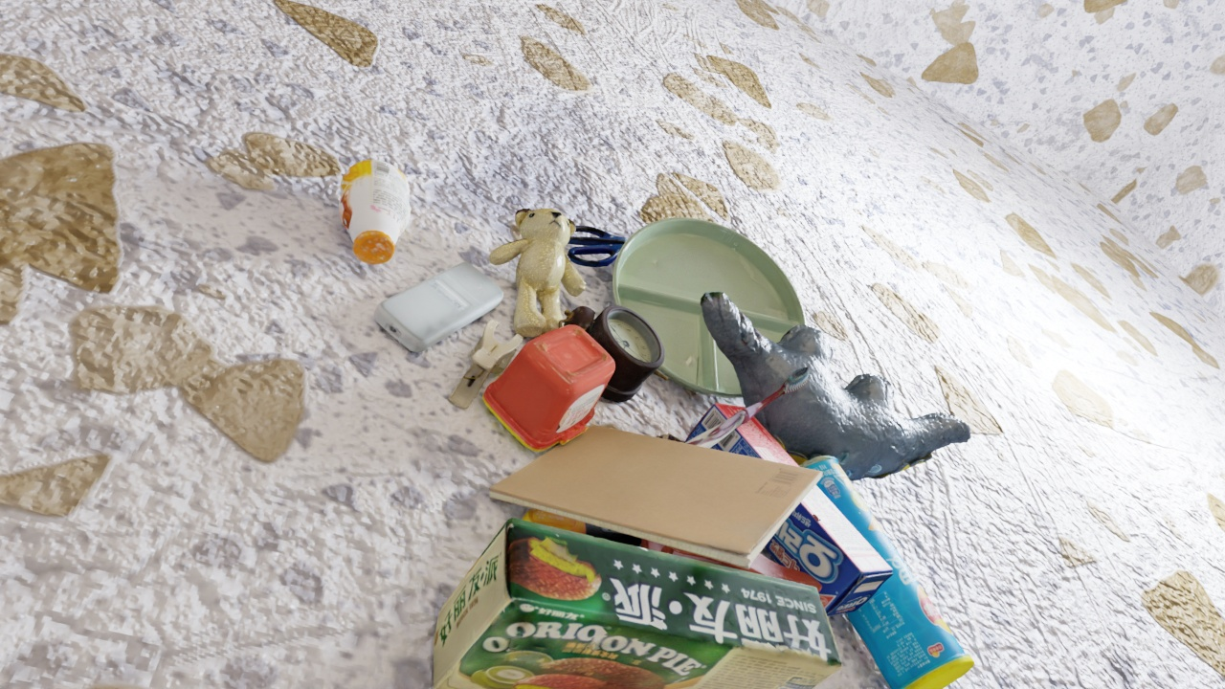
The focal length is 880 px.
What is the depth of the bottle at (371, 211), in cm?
79.6
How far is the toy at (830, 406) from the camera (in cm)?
88.0
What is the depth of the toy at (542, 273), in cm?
86.4
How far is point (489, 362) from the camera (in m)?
0.731
